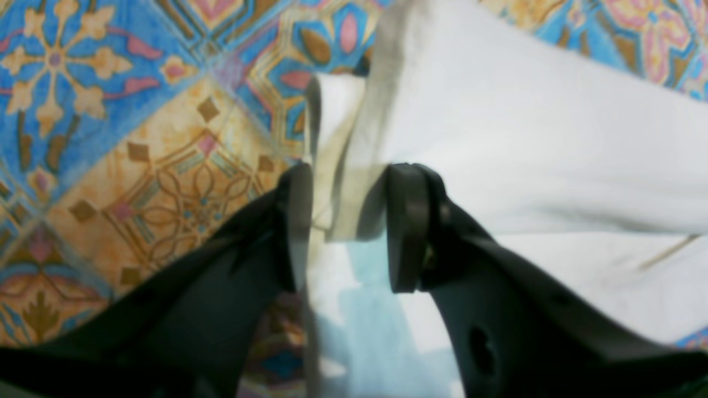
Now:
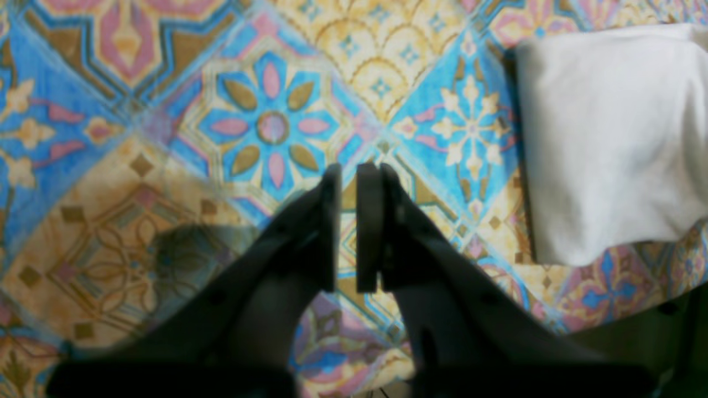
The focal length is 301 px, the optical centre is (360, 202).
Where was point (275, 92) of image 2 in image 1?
[351, 47]
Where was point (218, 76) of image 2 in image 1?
[295, 24]
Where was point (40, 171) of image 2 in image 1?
[111, 103]
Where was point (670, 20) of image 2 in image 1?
out of view
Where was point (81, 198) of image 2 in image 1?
[148, 136]
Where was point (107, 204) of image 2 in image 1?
[169, 147]
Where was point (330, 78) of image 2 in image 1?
hidden
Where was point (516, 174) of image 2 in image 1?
hidden
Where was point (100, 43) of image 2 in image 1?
out of view
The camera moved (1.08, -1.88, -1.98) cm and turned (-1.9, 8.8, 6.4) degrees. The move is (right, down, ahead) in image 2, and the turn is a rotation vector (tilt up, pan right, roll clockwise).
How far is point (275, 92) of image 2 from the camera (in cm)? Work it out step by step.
In image 1: (351, 47)
Lens distortion: small
Corrected for the turn = (351, 47) rotated by (1.9, -8.8, -6.4) degrees = (285, 35)
Disparity in y = 35 − 92 = -57 px
Pixels from centre = 35 − 202 = -167 px
Depth = (focal length × move down − pixels from centre × move ahead) ÷ disparity = (301 × (-1.88) − (-167) × (-1.98)) ÷ (-57) = (-565.88 − 330.66) ÷ (-57) = -896.54 ÷ (-57) = 15.7 cm
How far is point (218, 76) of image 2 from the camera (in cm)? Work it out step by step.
In image 1: (295, 24)
Lens distortion: small
Corrected for the turn = (295, 24) rotated by (1.9, -8.8, -6.4) degrees = (221, 12)
Disparity in y = 12 − 76 = -64 px
Pixels from centre = 12 − 202 = -190 px
Depth = (focal length × move down − pixels from centre × move ahead) ÷ disparity = (301 × (-1.88) − (-190) × (-1.98)) ÷ (-64) = (-565.88 − 376.2) ÷ (-64) = -942.08 ÷ (-64) = 14.7 cm
